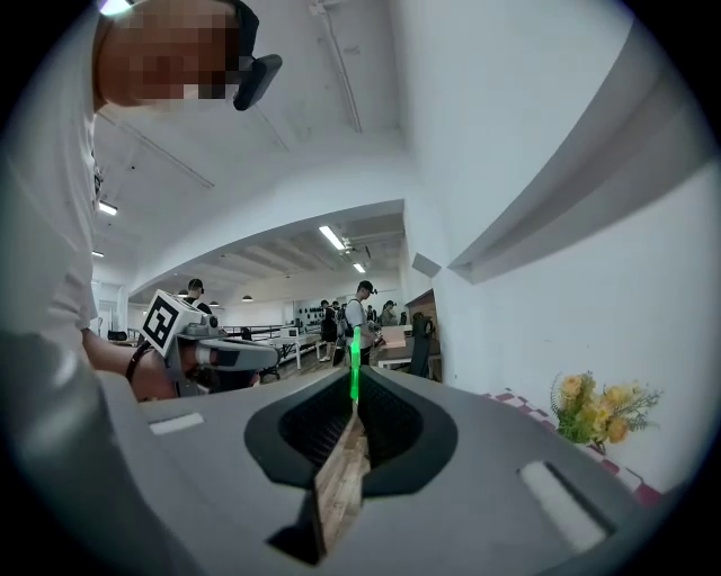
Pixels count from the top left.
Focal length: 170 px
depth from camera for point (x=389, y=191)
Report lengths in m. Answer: It's 1.368 m away.
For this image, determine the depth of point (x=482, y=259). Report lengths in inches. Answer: Roughly 33.9 in.
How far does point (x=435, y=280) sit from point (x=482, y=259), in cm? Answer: Looks like 50.8 cm.
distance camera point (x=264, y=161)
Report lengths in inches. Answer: Around 70.0 in.
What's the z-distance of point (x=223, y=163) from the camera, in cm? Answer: It's 175.9 cm away.
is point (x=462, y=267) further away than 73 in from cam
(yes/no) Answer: no
